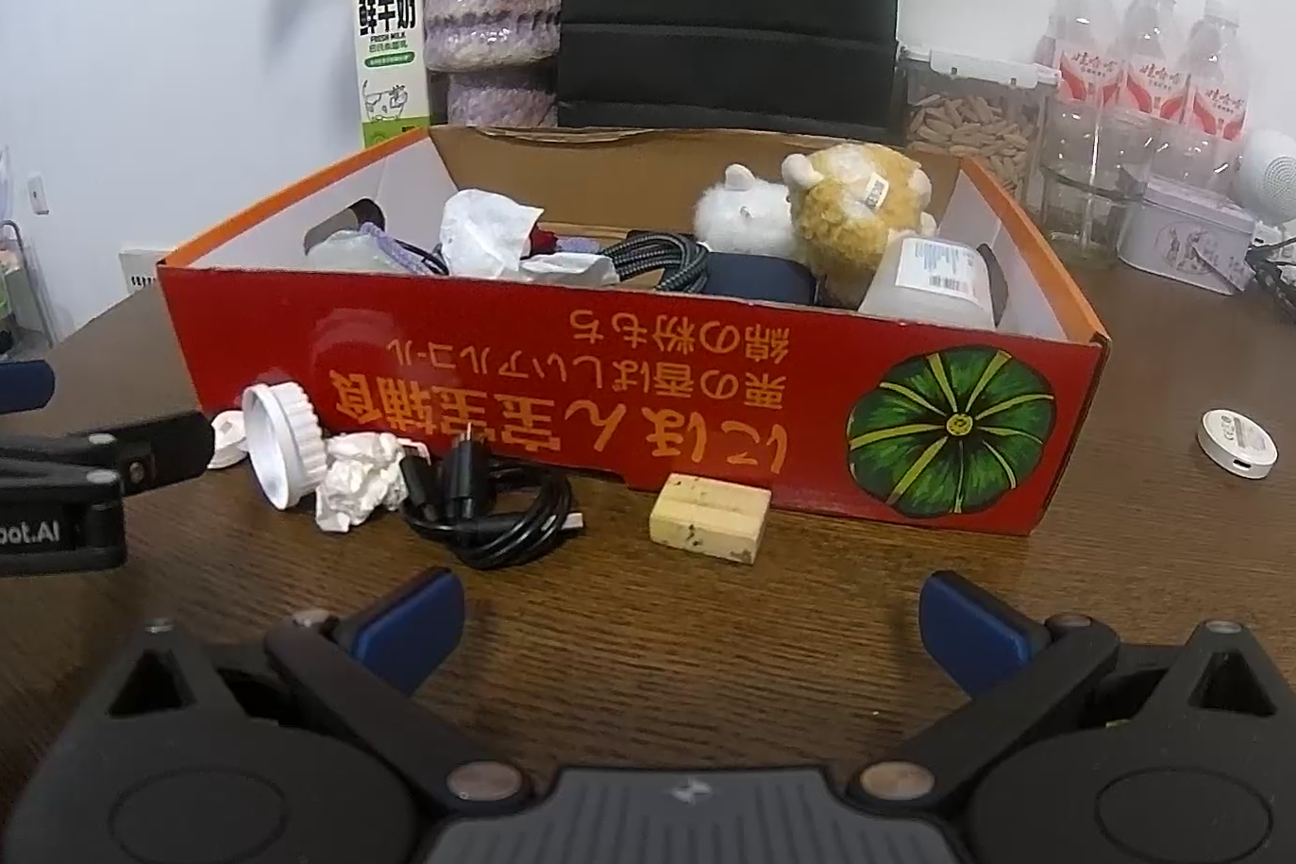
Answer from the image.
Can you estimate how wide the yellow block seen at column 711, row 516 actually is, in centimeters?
~3.3 cm
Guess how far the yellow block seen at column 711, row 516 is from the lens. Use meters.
~0.201 m
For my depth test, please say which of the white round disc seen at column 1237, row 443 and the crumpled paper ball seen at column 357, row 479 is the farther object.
the white round disc
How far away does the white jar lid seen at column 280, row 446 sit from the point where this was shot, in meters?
~0.190 m
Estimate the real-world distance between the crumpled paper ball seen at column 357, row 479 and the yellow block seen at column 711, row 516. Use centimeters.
~11.1 cm
